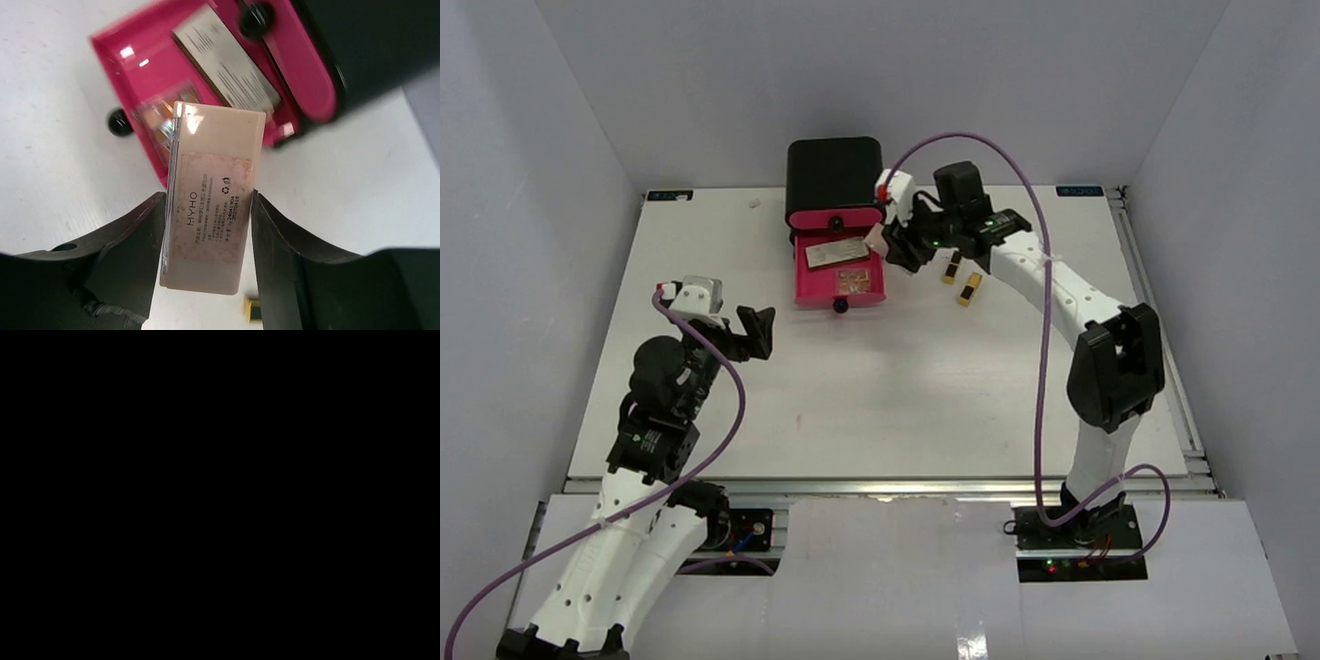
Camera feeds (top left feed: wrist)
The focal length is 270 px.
[INFO] required jaw opening for the flat tan compact at (212, 227) (centimeters): 4
[INFO] distance from camera to the flat tan compact at (212, 227) (centimeters): 14
